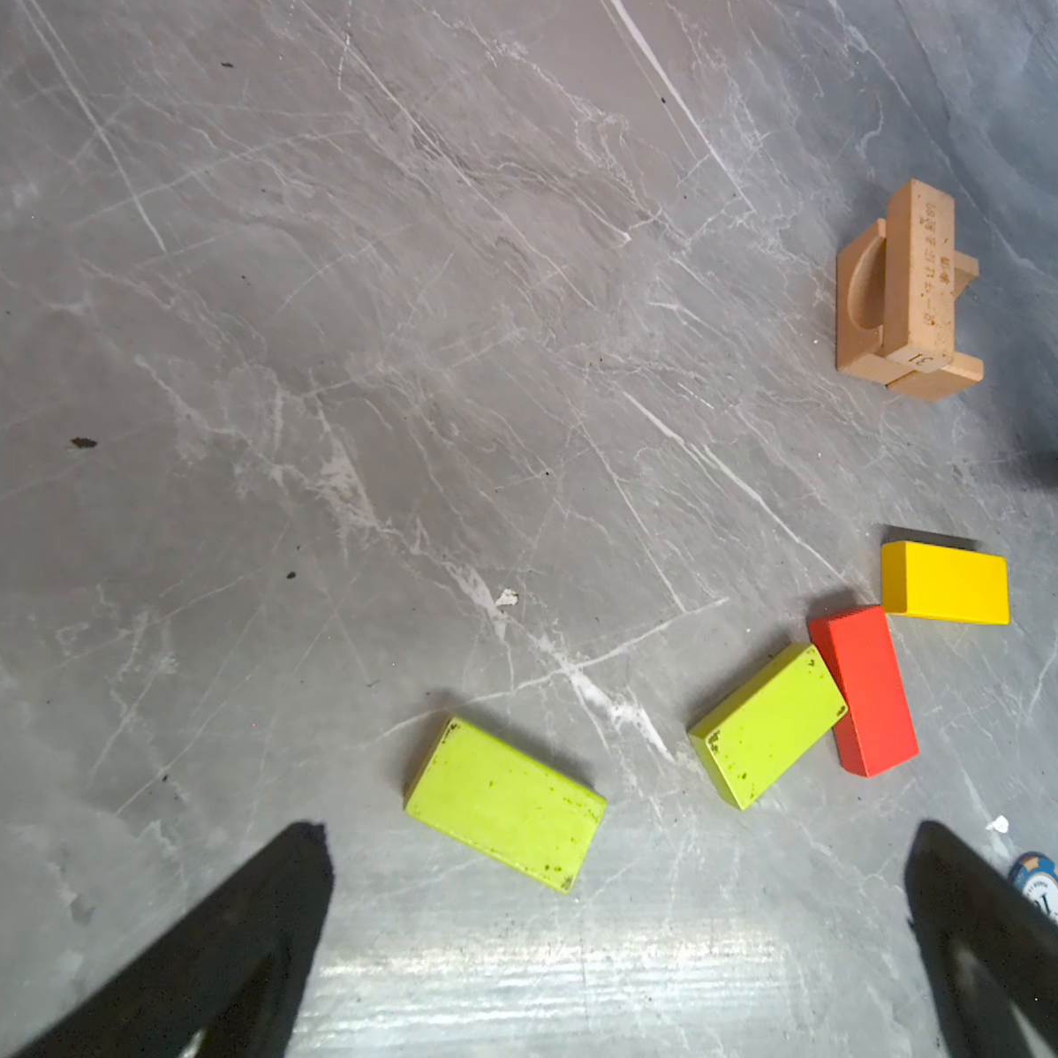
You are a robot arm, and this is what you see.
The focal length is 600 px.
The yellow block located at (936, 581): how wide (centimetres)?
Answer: 3.0 centimetres
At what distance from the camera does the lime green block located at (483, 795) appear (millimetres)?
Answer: 191 millimetres
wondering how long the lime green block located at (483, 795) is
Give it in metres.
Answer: 0.060 metres
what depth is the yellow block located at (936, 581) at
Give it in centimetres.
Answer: 26.5 centimetres
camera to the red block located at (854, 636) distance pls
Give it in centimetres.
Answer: 24.6 centimetres
